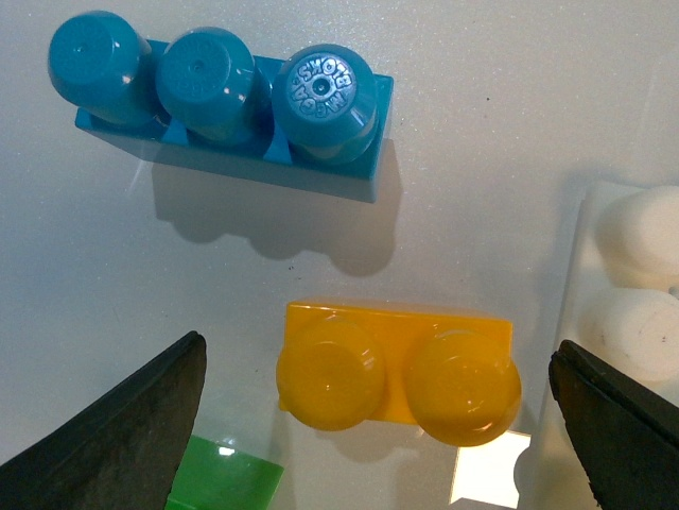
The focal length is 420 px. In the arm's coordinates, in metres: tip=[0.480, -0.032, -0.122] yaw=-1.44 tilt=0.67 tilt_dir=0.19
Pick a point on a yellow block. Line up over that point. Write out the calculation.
Yellow block: pixel (398, 372)
Going straight down, the gripper lands at: (375, 349)
Gap right in the picture ≈ 0.007 m
Gap up in the picture ≈ -0.007 m
Picture right, in the arm's axes = (cos(yaw), sin(yaw)) = (cos(-1.44), sin(-1.44)) = (0.130, -0.991)
Picture up, in the arm's axes = (-sin(yaw), cos(yaw)) = (0.991, 0.130)
Move = gap right × picture right + gap up × picture up = 0.007 × (0.130, -0.991) + (-0.007) × (0.991, 0.130) = (-0.006, -0.008) m
Target = tip + move = (0.480, -0.032) + (-0.006, -0.008) = (0.474, -0.040) m
Length of the move = √((-0.006)² + (-0.008)²) = 0.010 m
Lined up already (within 0.02 m)? 0.010 < 0.02, so yes
